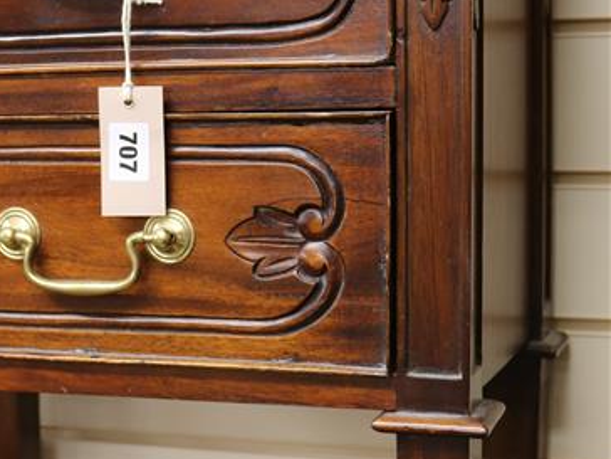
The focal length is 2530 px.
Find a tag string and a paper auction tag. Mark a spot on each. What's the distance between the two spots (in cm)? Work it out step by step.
Tag string: pixel (128, 19), depth ≈ 136.9 cm
Paper auction tag: pixel (133, 152), depth ≈ 138.1 cm
Gap in the image plane ≈ 7.1 cm
Depth gap = 138.1 − 136.9 = 1.2 cm
Distance = √(gap in the image plane² + depth gap²) = √(7.1² + 1.2²) = 7.2 cm
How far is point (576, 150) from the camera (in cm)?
161.4
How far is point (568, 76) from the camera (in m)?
1.61
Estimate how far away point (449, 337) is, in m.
1.34
